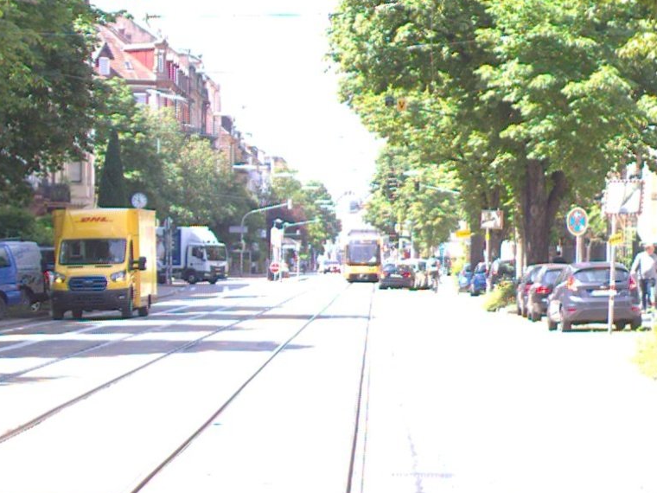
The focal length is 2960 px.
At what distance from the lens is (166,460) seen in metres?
22.7

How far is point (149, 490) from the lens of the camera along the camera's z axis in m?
19.8

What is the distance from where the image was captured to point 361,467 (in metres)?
21.8

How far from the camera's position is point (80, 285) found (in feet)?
244

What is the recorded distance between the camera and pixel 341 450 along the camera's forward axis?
24028 mm

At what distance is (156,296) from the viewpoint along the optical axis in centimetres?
7455
